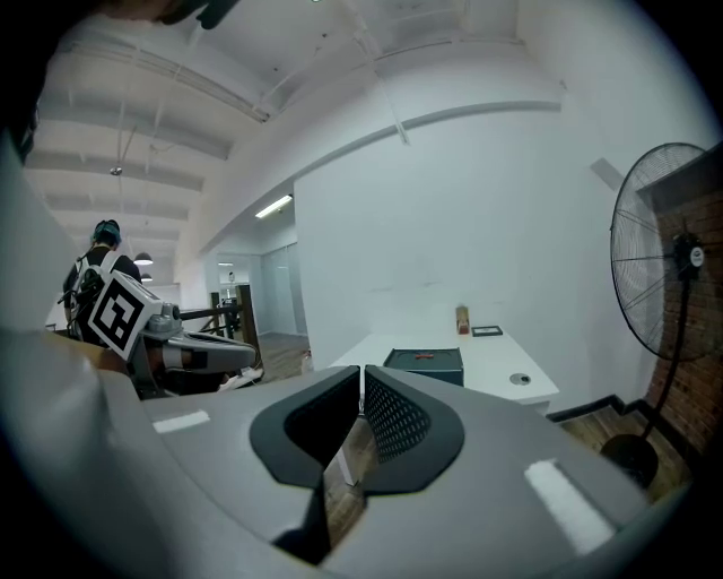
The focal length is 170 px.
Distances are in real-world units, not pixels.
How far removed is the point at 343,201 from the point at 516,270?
116.1 cm

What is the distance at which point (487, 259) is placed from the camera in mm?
787

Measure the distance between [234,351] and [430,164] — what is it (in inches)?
47.72

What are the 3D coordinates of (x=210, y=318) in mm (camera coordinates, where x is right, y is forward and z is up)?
(-2824, 2523, -617)

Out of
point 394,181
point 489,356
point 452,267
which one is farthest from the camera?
point 394,181

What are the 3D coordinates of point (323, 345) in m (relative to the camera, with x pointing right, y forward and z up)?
(-0.311, 1.298, -0.481)

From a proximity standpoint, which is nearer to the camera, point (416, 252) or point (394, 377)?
point (394, 377)

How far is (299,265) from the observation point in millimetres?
1358

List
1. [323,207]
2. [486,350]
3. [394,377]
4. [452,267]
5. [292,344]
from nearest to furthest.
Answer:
[394,377], [486,350], [452,267], [323,207], [292,344]

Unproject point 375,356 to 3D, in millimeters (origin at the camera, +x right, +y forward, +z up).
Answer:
(59, 747, -329)

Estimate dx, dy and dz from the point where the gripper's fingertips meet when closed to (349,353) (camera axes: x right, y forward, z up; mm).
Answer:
(-58, 714, -290)

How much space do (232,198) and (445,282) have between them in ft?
8.934

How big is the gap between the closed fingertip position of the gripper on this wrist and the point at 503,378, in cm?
57.0

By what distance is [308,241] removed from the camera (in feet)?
4.278

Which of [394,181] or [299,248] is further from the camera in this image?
[299,248]

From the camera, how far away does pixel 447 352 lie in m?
0.527

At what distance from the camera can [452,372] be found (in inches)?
16.06

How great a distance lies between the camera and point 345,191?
1.135m

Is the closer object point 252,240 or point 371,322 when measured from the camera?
point 371,322

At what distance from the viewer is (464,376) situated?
1.546ft

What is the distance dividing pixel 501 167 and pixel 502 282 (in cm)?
65.6

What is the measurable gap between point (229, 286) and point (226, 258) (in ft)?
2.593

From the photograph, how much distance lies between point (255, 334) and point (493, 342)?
8.136 feet

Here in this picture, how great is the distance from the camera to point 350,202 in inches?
44.10

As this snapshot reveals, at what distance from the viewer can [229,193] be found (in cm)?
190.4

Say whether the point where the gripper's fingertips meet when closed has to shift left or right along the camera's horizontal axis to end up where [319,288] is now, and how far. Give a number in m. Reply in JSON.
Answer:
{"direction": "left", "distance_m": 0.327}

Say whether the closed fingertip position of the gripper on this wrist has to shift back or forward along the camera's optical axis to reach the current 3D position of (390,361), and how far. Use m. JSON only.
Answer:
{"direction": "forward", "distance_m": 0.438}
